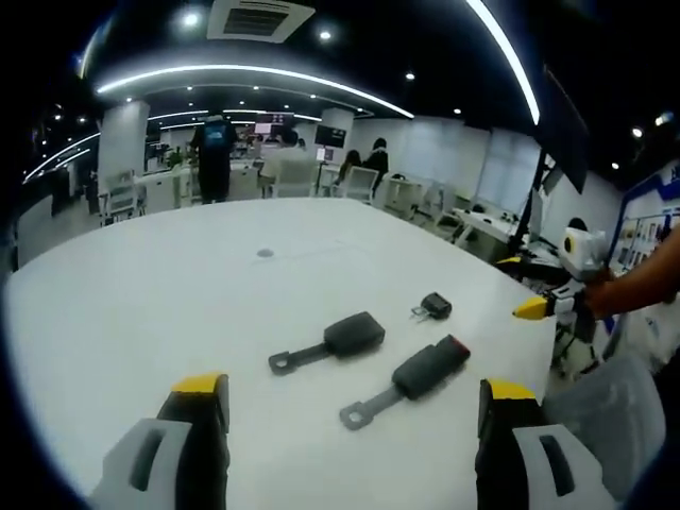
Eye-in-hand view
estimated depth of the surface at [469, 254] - 761mm
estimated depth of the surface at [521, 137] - 2678mm
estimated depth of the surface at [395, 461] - 160mm
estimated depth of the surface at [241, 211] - 727mm
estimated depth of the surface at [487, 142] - 3235mm
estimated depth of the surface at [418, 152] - 4462mm
